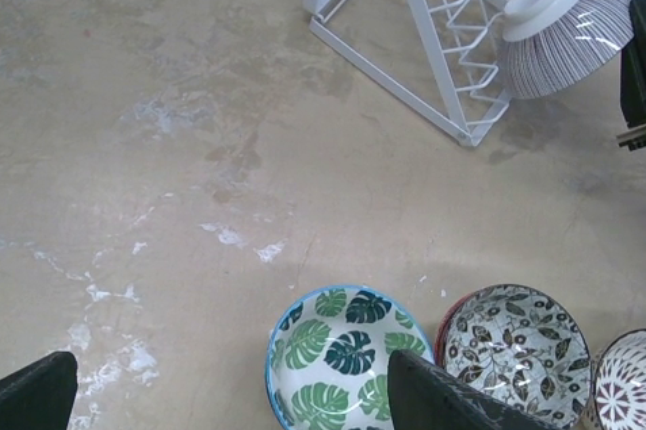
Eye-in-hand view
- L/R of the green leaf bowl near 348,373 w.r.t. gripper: right
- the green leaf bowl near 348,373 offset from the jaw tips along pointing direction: 13.2 centimetres
